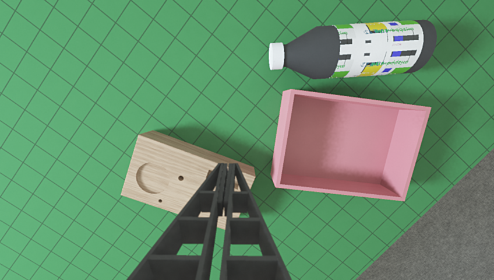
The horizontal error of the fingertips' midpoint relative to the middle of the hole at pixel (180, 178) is 91 millimeters.
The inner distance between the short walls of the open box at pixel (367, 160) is 164 millimeters.
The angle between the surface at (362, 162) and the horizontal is 0°.
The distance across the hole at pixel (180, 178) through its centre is 7 millimeters.
